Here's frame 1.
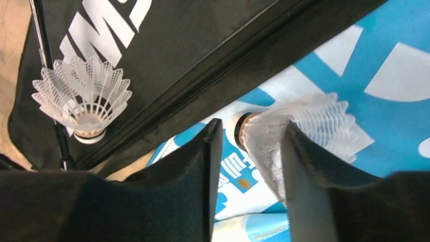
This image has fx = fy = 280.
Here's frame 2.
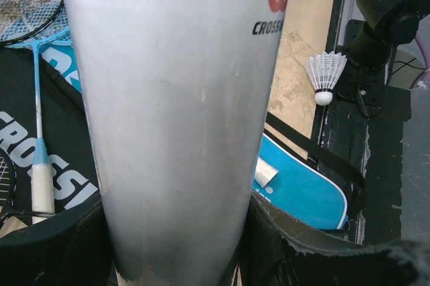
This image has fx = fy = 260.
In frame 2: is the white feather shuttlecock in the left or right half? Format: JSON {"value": "right"}
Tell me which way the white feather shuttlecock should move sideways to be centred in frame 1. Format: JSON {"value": "right"}
